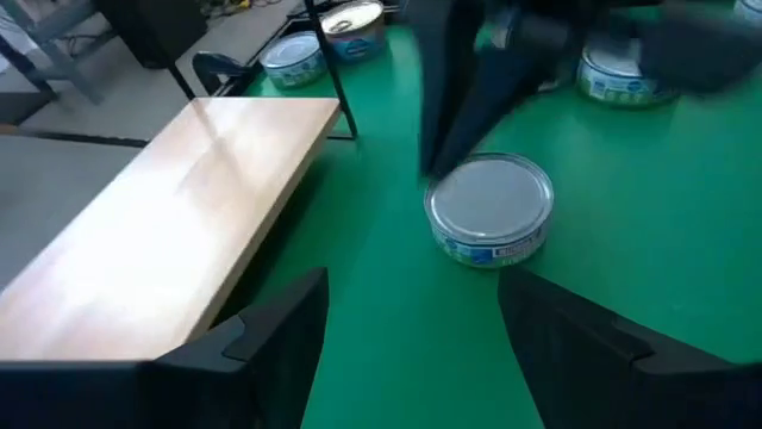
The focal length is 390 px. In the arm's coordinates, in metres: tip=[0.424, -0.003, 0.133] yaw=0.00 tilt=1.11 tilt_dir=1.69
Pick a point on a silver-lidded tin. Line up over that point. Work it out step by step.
Silver-lidded tin: at (491, 209)
Where the gripper would land: (464, 423)
Offset right in the picture ~ 0.034 m
Offset up in the picture ~ 0.097 m
Picture right, in the arm's axes = (cos(yaw), sin(yaw)) = (cos(0.00), sin(0.00)) = (1.000, 0.000)
Picture up, in the arm's axes = (-sin(yaw), cos(yaw)) = (0.000, 1.000)
Move = offset right * picture right + offset up * picture up = 0.034 * (1.000, 0.000) + 0.097 * (0.000, 1.000) = (0.034, 0.097) m
New position = tip + move = (0.424, -0.003) + (0.034, 0.097) = (0.458, 0.094) m
Length of the move = sqrt(0.034**2 + 0.097**2) = 0.103 m
Lined up before the move (within 0.02 m)? 0.103 >= 0.02, so no
